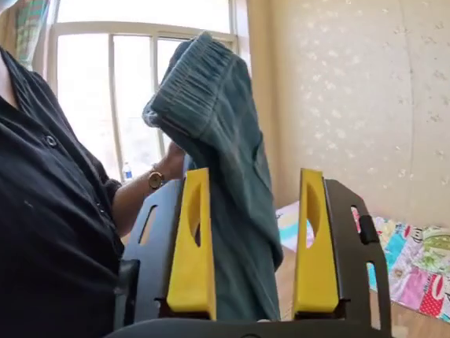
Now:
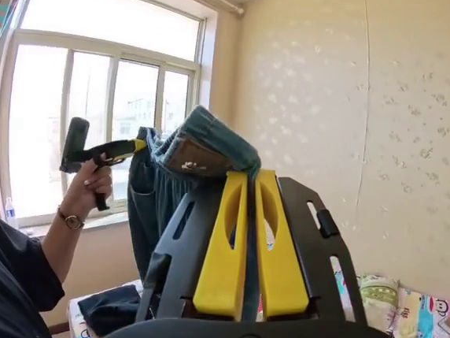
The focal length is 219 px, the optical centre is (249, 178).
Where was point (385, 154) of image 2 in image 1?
[432, 95]
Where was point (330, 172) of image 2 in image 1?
[380, 120]
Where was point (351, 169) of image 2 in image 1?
[400, 114]
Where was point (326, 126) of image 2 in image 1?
[370, 74]
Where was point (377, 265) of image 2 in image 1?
[438, 214]
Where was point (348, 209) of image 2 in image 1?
[402, 157]
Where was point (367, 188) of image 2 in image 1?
[419, 132]
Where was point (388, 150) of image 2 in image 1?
[435, 90]
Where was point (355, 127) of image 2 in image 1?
[398, 71]
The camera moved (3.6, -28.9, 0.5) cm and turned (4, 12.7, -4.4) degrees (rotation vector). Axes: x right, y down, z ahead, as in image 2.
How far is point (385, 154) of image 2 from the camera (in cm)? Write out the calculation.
Match in image 1: (432, 95)
Lens distortion: too large to triangulate
Depth ≈ 182.7 cm
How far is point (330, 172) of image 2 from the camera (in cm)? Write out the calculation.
Match in image 1: (380, 120)
Lens distortion: too large to triangulate
Depth ≈ 220.7 cm
